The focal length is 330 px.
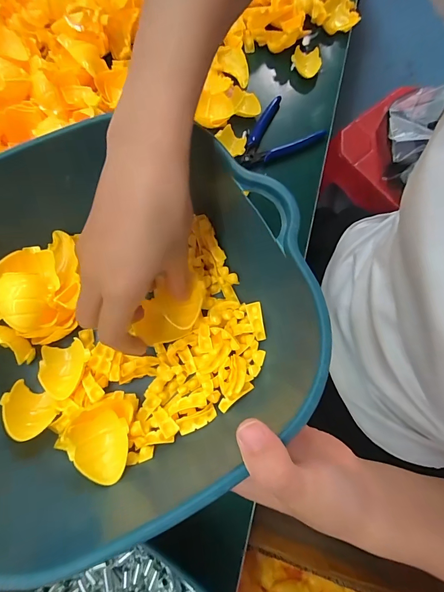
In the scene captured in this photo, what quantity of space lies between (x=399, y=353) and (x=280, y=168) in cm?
25.5

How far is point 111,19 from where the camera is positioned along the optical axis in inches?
16.23

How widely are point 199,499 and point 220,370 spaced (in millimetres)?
105

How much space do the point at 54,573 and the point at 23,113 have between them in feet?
1.220

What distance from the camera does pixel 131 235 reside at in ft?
0.612

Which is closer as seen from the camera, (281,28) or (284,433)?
(284,433)

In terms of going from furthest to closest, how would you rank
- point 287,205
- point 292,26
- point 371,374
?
point 292,26 > point 371,374 > point 287,205

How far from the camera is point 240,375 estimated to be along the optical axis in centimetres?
24.8

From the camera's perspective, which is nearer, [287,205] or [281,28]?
[287,205]

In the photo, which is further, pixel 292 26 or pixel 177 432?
pixel 292 26

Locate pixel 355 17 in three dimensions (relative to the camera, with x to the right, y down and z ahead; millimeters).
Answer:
(182, -381, 456)

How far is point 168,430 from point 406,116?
0.767m

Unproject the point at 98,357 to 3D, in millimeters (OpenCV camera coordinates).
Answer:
(-98, 48, 264)

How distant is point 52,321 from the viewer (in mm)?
250

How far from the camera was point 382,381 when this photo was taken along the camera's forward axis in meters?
0.344

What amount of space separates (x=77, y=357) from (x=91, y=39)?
0.385m

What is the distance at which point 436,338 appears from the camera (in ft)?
0.742

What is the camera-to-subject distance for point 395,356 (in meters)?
0.316

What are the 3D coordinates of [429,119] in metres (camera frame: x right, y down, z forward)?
(0.414, -0.351, 0.663)

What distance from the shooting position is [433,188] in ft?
0.708

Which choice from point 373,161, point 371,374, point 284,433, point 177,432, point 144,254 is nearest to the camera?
point 284,433

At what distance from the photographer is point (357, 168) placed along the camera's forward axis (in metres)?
0.712

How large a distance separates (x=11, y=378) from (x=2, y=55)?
1.146ft
